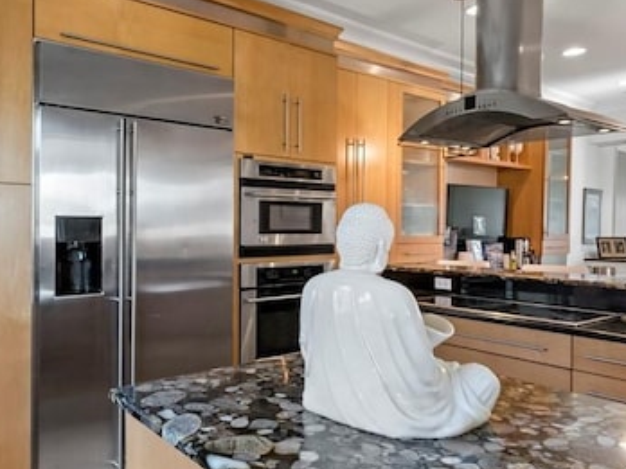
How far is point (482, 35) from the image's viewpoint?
258cm

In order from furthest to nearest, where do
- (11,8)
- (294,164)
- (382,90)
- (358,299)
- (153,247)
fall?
(382,90), (294,164), (153,247), (11,8), (358,299)

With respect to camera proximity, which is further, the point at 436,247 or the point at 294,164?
the point at 436,247

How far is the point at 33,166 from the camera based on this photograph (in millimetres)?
2127

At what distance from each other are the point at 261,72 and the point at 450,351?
1.82 m

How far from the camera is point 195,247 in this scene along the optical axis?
2705mm

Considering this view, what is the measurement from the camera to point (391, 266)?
12.6ft

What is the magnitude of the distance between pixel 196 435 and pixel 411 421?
446 millimetres

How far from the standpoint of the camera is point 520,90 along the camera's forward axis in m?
2.59

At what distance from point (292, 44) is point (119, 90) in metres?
1.24

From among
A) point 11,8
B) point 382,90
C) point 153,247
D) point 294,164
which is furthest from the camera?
point 382,90

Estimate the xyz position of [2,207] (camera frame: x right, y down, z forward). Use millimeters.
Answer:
(-1283, -112, 2046)

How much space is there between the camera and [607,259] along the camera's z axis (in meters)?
6.50

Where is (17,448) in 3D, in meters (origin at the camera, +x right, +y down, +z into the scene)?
(-1.26, 0.91, 2.12)

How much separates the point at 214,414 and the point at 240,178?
1857 millimetres

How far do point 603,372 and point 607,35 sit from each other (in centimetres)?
298

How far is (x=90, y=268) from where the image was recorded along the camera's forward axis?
2339 millimetres

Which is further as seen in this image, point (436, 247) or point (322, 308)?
point (436, 247)

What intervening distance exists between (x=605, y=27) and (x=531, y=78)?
2123 mm

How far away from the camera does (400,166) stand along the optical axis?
4340 mm

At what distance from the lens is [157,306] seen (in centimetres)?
256

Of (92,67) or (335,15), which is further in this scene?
(335,15)

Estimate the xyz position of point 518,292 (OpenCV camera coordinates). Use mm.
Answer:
(1165, 334, 3414)
